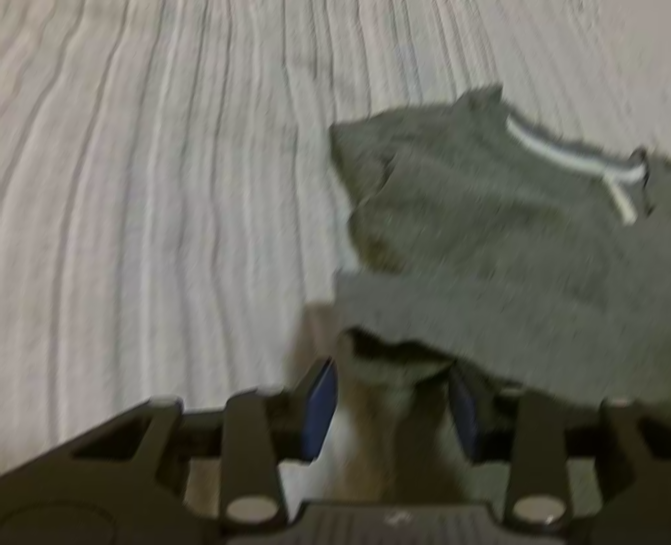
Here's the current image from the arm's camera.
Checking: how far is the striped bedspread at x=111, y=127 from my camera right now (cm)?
19.4 cm.
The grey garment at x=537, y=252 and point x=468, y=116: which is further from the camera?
Point x=468, y=116.
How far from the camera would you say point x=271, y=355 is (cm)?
17.9 cm.
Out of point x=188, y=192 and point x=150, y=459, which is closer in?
Point x=150, y=459.
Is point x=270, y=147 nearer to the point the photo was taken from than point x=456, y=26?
Yes.
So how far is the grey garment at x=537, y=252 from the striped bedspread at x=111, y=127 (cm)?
21.0 cm.
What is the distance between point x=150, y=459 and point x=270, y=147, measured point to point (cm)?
16.8 cm.
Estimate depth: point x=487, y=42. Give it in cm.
32.4 cm.
